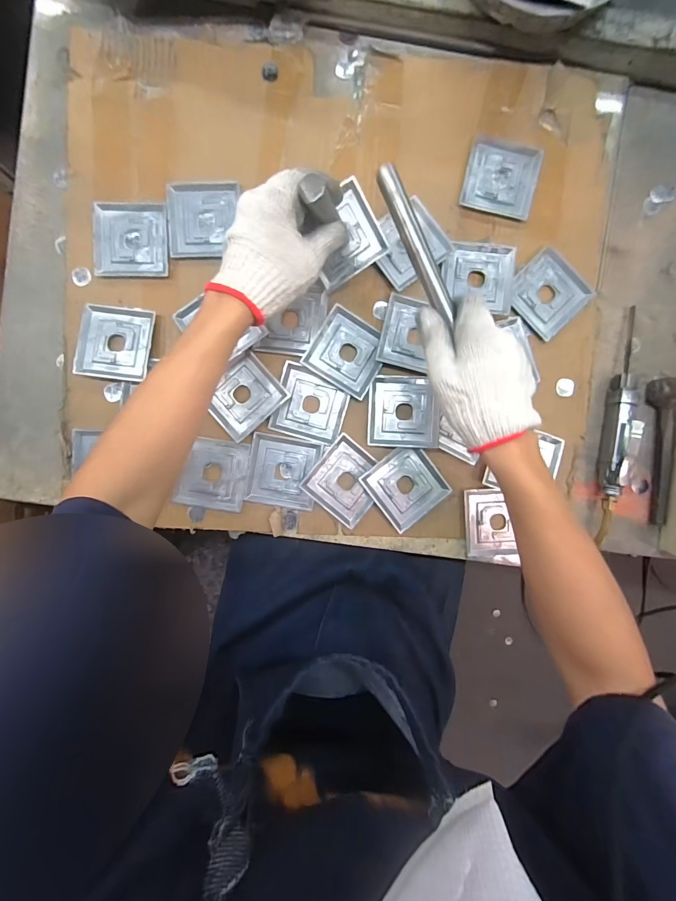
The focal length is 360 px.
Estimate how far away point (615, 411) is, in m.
0.454
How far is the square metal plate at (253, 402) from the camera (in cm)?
46.5
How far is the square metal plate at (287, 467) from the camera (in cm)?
47.4
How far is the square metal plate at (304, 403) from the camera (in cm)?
47.0
